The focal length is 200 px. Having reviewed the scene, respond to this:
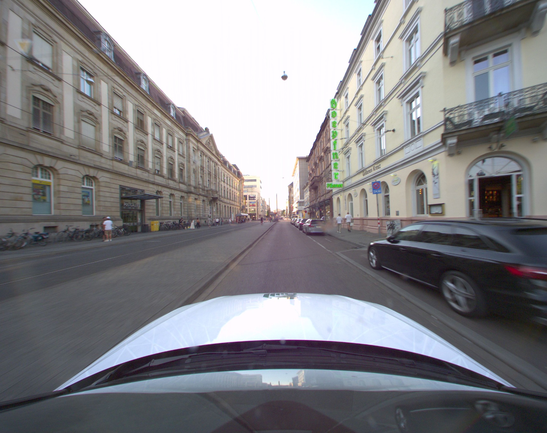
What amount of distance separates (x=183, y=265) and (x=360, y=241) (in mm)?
9954

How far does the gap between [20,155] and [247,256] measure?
56.1 feet

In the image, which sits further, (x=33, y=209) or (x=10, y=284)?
(x=33, y=209)

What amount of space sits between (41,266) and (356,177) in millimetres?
20823

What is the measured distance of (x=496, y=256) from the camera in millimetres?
2633

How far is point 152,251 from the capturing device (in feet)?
31.8

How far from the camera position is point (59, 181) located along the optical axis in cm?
1565

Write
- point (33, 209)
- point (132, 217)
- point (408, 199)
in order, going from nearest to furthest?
point (408, 199) < point (33, 209) < point (132, 217)

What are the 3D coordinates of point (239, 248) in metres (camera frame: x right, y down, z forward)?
(-1.74, 1.51, 9.39)

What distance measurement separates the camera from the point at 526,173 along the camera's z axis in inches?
309

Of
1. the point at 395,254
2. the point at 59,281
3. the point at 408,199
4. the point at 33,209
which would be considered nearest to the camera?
the point at 395,254

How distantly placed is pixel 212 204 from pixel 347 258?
145 feet

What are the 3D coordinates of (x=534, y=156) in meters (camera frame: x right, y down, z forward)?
(9.40, -2.11, 7.50)

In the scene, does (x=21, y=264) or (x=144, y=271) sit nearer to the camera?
(x=144, y=271)

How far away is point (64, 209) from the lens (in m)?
15.9

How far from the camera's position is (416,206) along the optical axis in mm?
11827

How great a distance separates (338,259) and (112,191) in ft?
75.6

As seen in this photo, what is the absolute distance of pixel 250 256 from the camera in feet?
26.8

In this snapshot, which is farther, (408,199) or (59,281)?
(408,199)

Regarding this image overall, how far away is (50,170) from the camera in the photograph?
1529 centimetres

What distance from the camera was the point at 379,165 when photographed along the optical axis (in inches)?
591

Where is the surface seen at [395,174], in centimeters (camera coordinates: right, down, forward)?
(743, -254, 1286)

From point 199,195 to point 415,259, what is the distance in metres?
40.6
